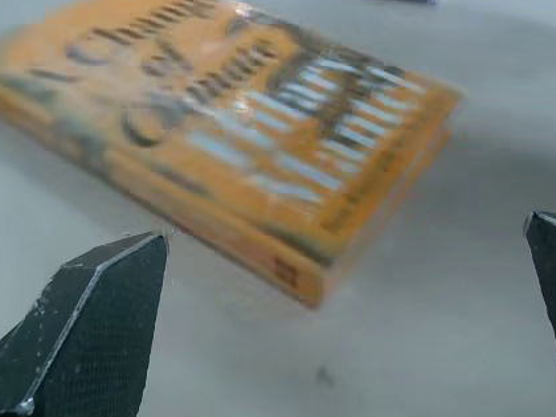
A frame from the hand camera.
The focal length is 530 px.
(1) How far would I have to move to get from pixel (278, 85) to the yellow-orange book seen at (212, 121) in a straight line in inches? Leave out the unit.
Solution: 1.8
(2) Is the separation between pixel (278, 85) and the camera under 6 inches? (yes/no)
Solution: no
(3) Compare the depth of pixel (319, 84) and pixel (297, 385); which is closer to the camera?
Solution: pixel (297, 385)
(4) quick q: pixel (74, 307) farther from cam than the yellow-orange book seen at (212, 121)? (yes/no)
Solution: no
